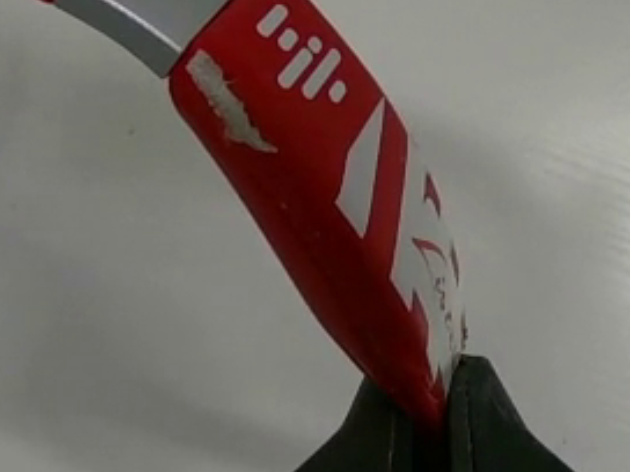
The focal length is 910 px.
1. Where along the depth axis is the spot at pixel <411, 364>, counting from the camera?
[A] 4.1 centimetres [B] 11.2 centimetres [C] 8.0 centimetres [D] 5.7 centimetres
[B]
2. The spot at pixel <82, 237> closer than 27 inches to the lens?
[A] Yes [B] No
[A]
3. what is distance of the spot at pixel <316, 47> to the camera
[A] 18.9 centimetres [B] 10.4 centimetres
[B]
